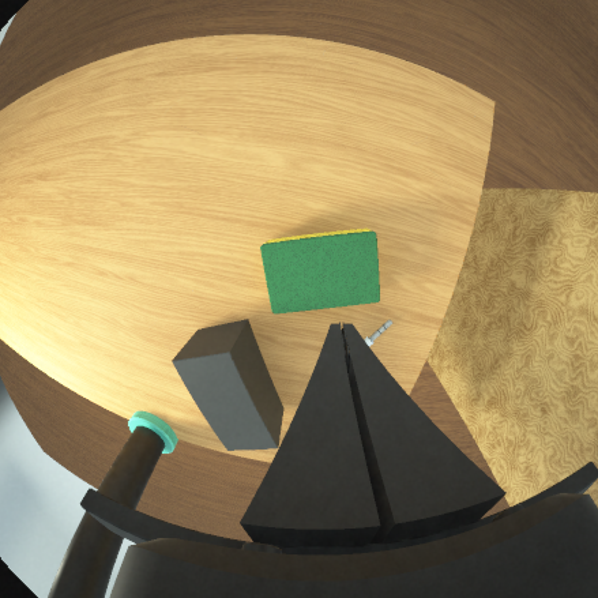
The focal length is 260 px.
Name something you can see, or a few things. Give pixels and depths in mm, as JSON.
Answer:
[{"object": "plug", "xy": [378, 333], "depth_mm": 258}, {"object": "sponge", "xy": [322, 270], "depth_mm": 214}, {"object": "box", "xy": [232, 386], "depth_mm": 221}]

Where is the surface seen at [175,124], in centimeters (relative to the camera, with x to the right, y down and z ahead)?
(-13.1, -17.5, 20.1)

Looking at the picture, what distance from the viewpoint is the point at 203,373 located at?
8.60 inches

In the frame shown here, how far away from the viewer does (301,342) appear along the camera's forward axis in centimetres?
27.6

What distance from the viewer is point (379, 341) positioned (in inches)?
10.61

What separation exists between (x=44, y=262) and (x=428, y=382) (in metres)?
1.64

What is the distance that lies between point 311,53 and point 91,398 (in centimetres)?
61.5

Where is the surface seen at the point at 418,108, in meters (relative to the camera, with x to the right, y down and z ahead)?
(0.111, -0.184, 0.181)

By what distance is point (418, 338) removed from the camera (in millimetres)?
266

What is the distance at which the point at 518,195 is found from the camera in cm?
42.1

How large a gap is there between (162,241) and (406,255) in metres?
0.25

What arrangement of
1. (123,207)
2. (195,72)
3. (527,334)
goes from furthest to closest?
1. (527,334)
2. (123,207)
3. (195,72)

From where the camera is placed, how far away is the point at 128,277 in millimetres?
264

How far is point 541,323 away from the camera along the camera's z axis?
0.34 metres

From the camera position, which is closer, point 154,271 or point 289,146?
point 289,146

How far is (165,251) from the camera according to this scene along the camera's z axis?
0.819 feet

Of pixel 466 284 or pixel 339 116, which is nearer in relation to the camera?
pixel 339 116

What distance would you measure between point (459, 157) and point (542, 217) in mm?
378
